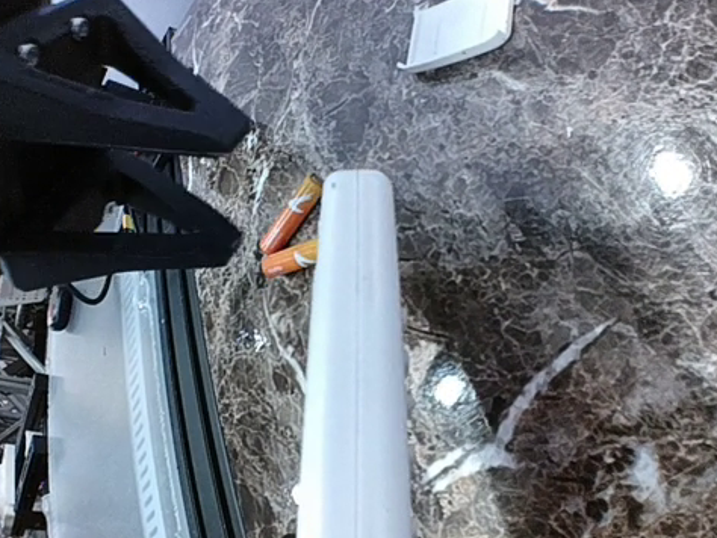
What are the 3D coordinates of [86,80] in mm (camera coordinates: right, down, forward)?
(-80, -57, 133)

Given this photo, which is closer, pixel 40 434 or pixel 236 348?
pixel 236 348

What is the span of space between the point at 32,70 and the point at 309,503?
0.12 m

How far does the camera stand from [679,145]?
111 mm

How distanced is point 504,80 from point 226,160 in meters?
0.21

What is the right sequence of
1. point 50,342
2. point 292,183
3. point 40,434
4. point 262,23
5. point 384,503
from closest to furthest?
point 384,503 → point 292,183 → point 262,23 → point 40,434 → point 50,342

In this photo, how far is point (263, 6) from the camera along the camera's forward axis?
1.170 ft

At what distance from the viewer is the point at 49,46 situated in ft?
0.39

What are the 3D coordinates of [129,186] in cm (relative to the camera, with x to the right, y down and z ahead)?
(-8.2, -3.0, 17.3)

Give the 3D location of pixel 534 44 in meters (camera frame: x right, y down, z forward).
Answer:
(0.058, -0.075, 0.155)

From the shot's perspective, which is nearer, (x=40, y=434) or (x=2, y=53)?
(x=2, y=53)

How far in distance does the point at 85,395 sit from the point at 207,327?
29.0 centimetres

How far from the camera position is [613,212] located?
0.12 metres

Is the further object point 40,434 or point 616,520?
point 40,434

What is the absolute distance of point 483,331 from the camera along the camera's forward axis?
146 millimetres

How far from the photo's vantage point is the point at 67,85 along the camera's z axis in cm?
10.9

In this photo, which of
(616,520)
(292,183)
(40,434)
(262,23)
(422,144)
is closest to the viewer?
(616,520)

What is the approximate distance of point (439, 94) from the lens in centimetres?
18.5

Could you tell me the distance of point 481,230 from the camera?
155 mm

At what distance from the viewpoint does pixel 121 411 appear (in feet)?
1.21

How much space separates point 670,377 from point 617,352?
0.60 inches

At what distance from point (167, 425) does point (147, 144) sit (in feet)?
0.74

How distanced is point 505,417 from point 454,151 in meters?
0.09
